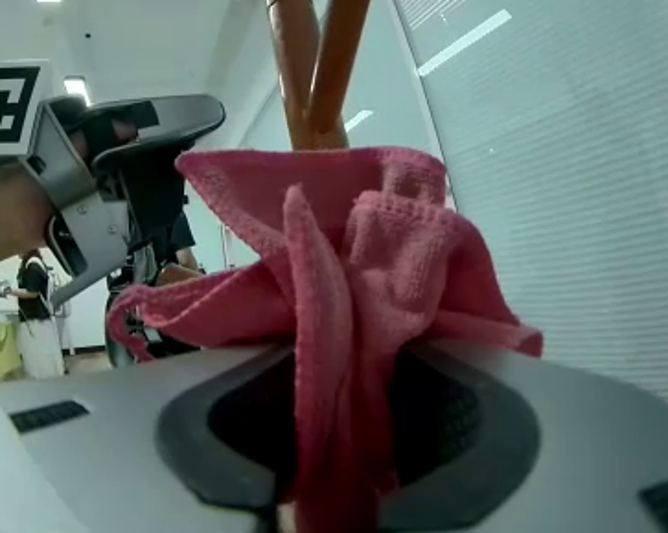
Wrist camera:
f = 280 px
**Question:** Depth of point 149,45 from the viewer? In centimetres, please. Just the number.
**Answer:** 185.8

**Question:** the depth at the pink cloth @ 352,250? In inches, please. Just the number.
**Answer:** 4.0

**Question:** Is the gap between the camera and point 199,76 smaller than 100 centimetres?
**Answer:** nope

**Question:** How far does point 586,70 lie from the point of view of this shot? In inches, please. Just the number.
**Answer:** 15.0

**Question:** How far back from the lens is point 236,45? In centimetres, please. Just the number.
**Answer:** 208.8

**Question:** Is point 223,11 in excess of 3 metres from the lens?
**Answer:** nope

